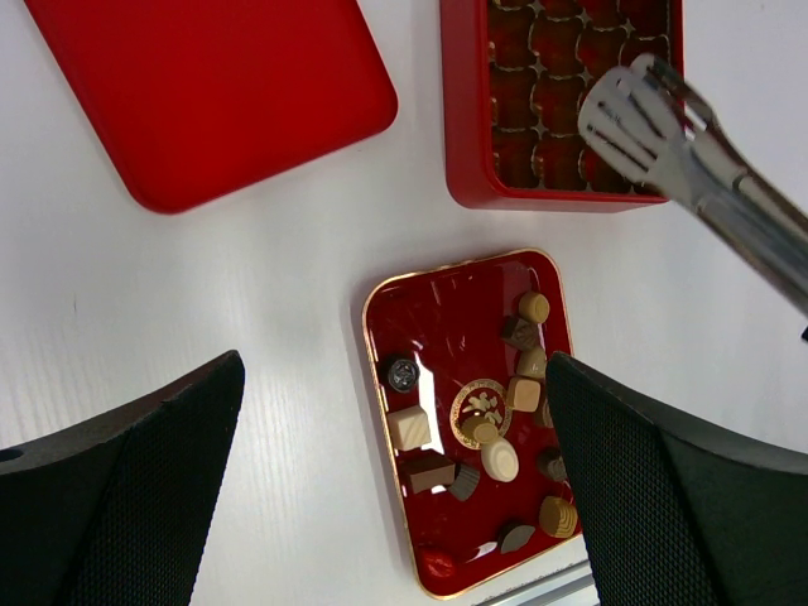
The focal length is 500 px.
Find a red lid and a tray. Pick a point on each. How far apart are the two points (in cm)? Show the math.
Red lid: at (211, 95), depth ≈ 30.8 cm
Tray: at (438, 316), depth ≈ 37.0 cm
Offset across the image ≈ 20.2 cm
Depth offset = 37.0 - 30.8 = 6.2 cm
Total distance = sqrt(offset across the image^2 + depth offset^2) = sqrt(20.2^2 + 6.2^2) = 21.1 cm
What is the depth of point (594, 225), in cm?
42.8
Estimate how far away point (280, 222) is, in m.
0.328
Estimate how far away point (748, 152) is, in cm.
50.3
